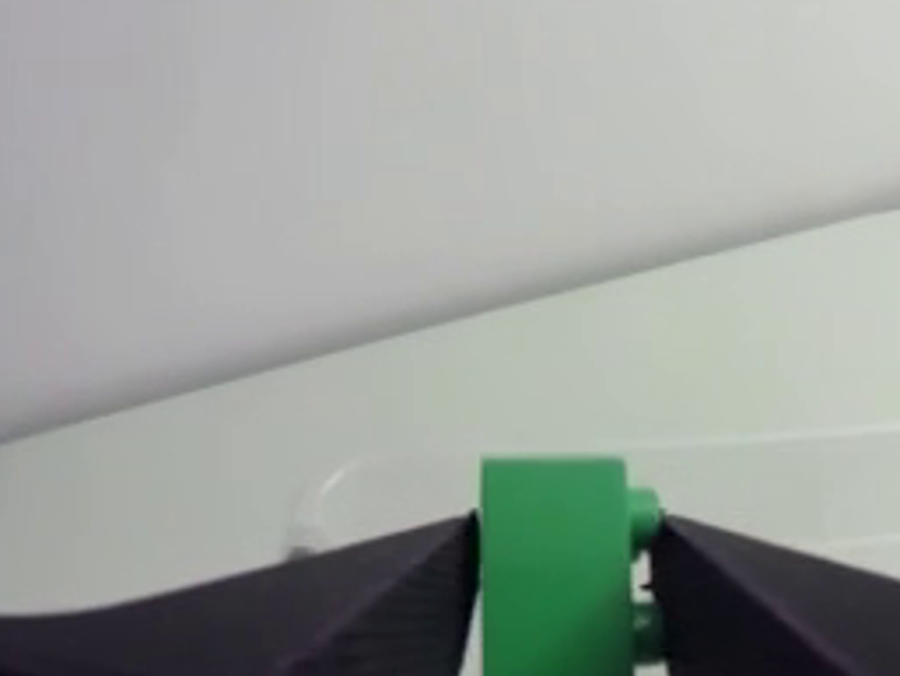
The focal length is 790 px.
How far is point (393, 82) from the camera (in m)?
0.463
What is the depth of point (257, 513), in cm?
41.6
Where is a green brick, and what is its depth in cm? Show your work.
Location: (551, 632)
Edge pixels: (478, 576), (632, 576)
Size in the image = 632 - 478 = 154 px
Physical size ≈ 2.0 cm
Distance = focal length × physical size / size in the image = 790 × 2.0 / 154 = 10.3 cm
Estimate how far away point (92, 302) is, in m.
0.450
